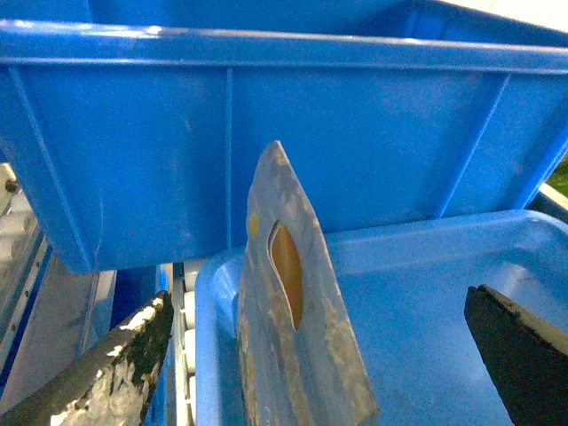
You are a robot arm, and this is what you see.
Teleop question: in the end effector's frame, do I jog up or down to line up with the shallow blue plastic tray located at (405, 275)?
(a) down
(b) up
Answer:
(a)
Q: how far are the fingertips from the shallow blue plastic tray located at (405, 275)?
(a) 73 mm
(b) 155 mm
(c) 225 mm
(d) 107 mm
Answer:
(c)
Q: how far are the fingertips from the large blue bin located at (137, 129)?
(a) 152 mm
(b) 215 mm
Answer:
(a)
